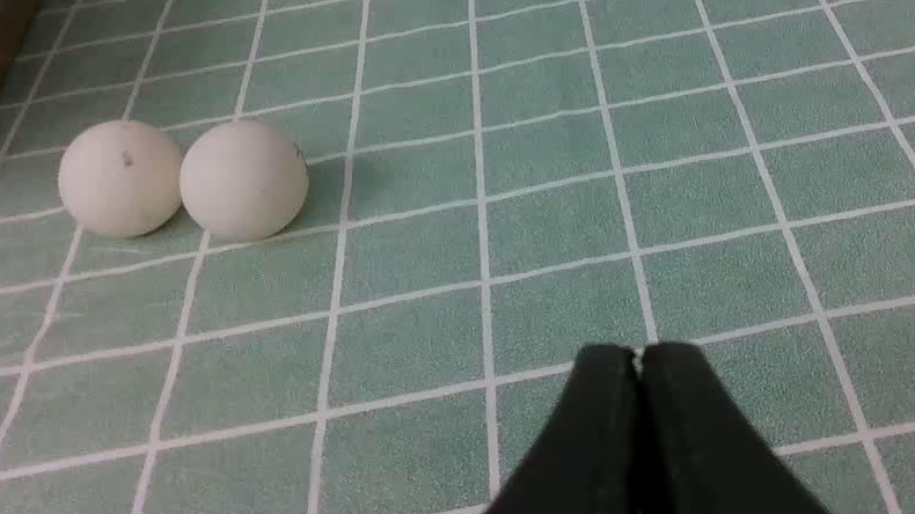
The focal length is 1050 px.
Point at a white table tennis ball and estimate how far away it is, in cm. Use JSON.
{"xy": [123, 156], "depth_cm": 34.6}
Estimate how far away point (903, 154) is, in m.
0.347
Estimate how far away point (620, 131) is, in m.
0.378
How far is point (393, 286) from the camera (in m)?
0.332
